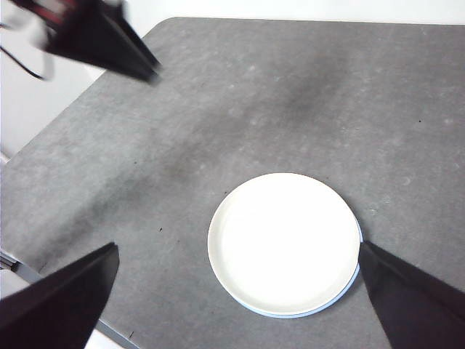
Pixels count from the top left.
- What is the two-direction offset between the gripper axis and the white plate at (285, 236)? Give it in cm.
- right 6.7 cm, then down 18.1 cm
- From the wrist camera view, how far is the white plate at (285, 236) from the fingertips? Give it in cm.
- 35.6 cm
